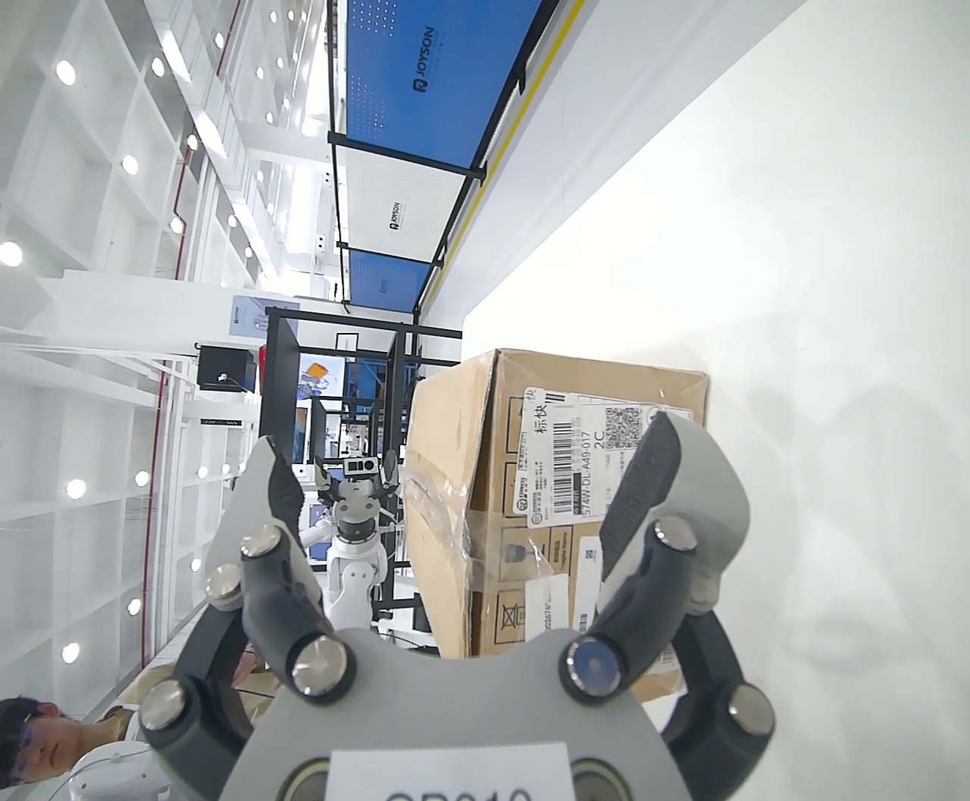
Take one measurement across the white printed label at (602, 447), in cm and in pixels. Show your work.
Real size ≈ 7.4 cm
Opposite edges: (593, 521), (609, 398)
Apparent size = √((609 − 593)² + (521 − 398)²) = 124 px
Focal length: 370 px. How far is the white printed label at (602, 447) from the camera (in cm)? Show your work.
Distance from the camera = focal length × real size / apparent size = 370 × 7.4 / 124 = 22.1 cm
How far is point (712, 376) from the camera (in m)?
0.259
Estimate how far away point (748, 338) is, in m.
0.234
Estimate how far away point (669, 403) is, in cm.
23.9
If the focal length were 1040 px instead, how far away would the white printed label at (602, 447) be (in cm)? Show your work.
Distance from the camera = focal length × real size / apparent size = 1040 × 7.4 / 124 = 62.1 cm
